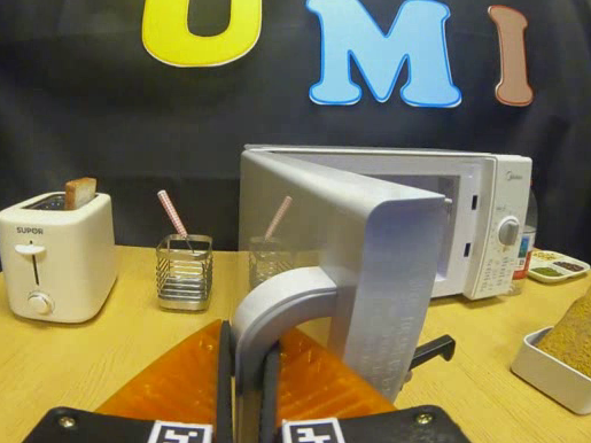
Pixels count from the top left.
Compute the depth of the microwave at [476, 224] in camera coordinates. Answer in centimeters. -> 49.4 cm
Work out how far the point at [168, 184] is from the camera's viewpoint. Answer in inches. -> 30.5 in
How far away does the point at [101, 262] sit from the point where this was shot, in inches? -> 18.9 in
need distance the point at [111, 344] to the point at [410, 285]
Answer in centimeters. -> 38.8 cm
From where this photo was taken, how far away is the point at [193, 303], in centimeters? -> 49.2 cm
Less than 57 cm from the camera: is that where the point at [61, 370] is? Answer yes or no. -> yes
